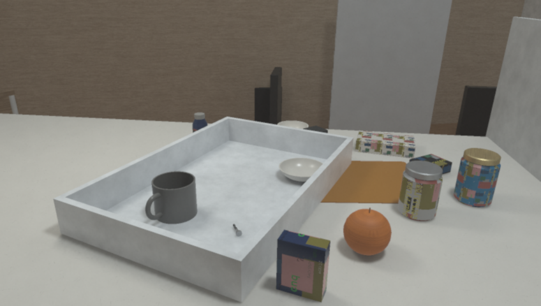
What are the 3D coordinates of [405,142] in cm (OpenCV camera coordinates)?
(39.4, -3.1, 116.3)

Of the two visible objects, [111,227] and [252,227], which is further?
[252,227]

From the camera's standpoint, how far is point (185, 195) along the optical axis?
0.783 metres

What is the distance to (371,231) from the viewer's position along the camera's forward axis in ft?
2.224

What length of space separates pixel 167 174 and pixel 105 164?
1.068 feet

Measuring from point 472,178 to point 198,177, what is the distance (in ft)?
2.068

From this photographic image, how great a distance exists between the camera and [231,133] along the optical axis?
1232 millimetres

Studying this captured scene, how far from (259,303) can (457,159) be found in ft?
2.625

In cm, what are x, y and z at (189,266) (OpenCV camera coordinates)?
(-12.8, 17.9, 62.8)

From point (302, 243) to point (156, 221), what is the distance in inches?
13.80

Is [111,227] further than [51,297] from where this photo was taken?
Yes

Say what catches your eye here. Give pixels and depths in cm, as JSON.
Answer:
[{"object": "box", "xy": [302, 264], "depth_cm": 59.4}, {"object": "jar", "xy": [420, 190], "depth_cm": 79.9}]

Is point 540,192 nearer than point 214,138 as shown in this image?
Yes

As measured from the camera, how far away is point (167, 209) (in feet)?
2.565

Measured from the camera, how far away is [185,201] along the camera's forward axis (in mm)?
787

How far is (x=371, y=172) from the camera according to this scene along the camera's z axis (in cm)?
104.6

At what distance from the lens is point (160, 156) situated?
96.5 centimetres

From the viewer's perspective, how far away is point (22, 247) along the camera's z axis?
2.374ft
